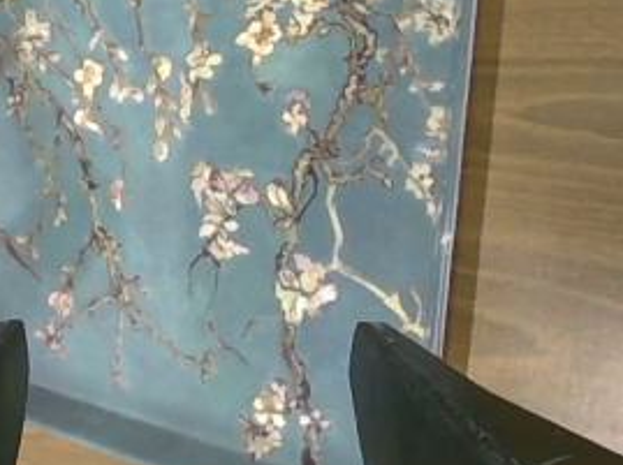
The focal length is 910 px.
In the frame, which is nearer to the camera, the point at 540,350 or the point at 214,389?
the point at 540,350

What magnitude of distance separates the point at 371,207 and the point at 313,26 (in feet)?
0.217

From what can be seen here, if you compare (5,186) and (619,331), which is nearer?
(619,331)

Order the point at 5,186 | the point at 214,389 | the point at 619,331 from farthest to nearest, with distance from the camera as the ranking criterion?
the point at 5,186, the point at 214,389, the point at 619,331

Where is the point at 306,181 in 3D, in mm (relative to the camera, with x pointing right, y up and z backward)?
(-2, 18, -323)

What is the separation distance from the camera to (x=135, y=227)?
362mm

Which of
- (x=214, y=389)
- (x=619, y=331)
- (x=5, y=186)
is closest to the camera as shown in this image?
(x=619, y=331)

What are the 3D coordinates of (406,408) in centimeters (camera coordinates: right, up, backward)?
(1.1, -2.1, -11.1)

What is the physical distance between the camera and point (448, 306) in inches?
11.80

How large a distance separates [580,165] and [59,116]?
21.2 centimetres

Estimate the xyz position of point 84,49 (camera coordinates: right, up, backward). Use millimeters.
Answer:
(-95, 76, -368)

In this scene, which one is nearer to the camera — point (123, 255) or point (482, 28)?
point (482, 28)

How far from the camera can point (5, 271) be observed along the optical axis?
1.321 ft

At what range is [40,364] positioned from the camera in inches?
15.59

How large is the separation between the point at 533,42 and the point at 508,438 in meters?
0.216

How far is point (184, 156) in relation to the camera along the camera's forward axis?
34.7 cm

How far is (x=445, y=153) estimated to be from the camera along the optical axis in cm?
29.9

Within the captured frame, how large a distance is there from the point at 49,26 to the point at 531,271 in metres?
0.222

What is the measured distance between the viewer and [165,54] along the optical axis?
0.348 meters

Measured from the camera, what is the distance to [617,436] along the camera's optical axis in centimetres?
28.5

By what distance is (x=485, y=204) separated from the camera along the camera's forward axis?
0.980ft

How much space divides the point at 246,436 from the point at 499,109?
0.151 meters

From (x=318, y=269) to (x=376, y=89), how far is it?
66 millimetres
